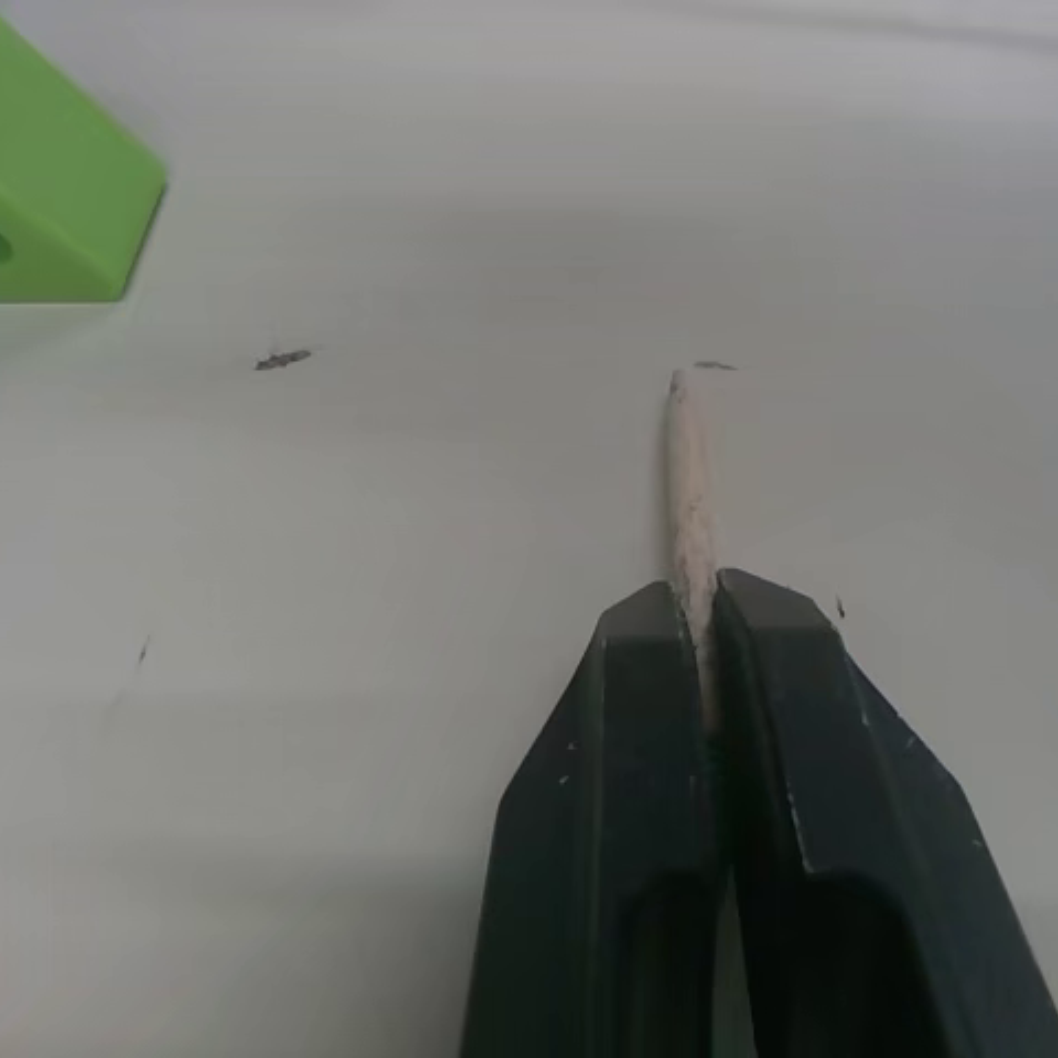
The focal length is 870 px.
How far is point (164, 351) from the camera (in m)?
0.120
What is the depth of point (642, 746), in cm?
6.6
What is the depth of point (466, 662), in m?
0.094
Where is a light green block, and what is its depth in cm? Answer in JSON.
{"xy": [38, 192], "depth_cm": 11.5}
